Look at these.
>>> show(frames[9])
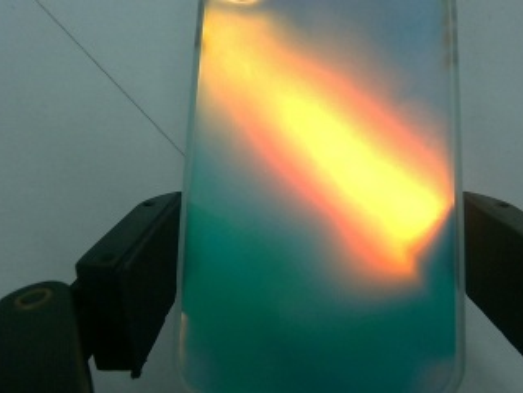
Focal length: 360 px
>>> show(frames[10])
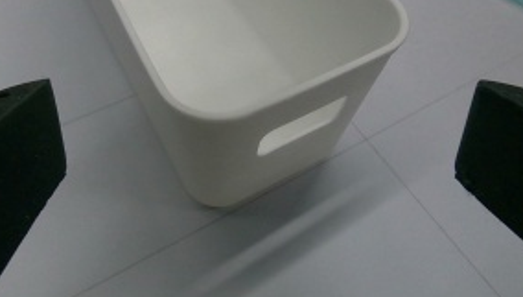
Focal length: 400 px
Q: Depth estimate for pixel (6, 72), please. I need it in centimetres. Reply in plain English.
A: The camera depth at pixel (6, 72) is 23.8cm.
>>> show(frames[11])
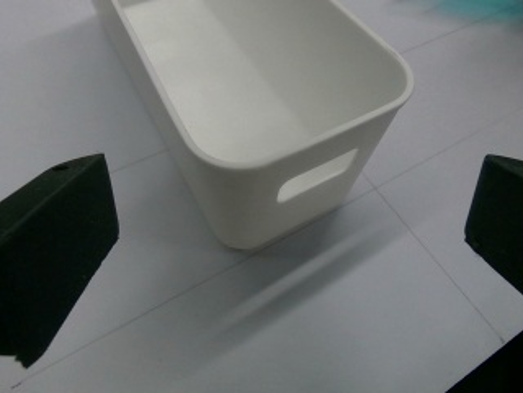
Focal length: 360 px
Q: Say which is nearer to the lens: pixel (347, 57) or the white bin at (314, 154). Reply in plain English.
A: Of pixel (347, 57) and the white bin at (314, 154), the shallower in depth is the white bin at (314, 154).
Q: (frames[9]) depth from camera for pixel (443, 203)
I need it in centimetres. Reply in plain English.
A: The photo places pixel (443, 203) at a depth of 7.9cm.
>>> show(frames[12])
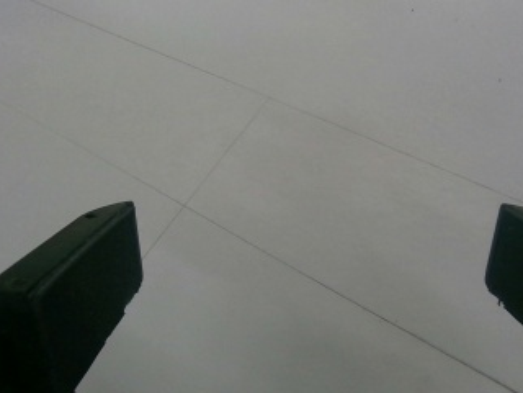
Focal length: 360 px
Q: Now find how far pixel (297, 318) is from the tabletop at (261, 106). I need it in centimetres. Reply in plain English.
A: distance from the tabletop at (261, 106) to pixel (297, 318) is roughly 13.6cm
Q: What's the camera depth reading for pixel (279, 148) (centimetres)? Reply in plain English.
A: Pixel (279, 148) is at a depth of 21.9cm.
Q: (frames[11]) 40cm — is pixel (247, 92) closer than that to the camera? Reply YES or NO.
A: YES
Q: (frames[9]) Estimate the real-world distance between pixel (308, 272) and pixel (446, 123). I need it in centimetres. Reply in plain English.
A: Pixel (308, 272) and pixel (446, 123) are 4.7cm apart.
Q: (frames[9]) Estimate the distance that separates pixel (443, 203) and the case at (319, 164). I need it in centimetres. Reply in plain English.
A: The vector from pixel (443, 203) to the case at (319, 164) has a length of 3.0cm.
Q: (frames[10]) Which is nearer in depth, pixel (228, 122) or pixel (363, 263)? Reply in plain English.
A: Looking at pixel (228, 122) and pixel (363, 263), the camera sits closer to pixel (228, 122).
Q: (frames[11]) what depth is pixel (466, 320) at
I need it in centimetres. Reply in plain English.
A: Pixel (466, 320) is at a depth of 18.6cm.
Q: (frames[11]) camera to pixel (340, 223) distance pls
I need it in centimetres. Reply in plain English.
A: From where the picture was taken, pixel (340, 223) is about 21.3cm away.
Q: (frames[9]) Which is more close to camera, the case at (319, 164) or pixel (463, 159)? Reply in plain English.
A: Of the case at (319, 164) and pixel (463, 159), the camera is closer to the case at (319, 164).
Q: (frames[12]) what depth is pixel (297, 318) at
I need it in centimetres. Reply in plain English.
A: The depth of pixel (297, 318) is 17.2cm.
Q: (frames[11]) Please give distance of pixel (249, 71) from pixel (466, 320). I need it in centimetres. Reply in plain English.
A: The Euclidean distance from pixel (249, 71) to pixel (466, 320) measures 22.0cm.
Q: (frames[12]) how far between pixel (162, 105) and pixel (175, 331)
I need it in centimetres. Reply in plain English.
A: Measured in 3D, the distance from pixel (162, 105) to pixel (175, 331) is 14.8cm.
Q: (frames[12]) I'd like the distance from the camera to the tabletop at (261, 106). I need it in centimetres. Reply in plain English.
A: Seen from the camera, the tabletop at (261, 106) lies at a depth of 23.6cm.
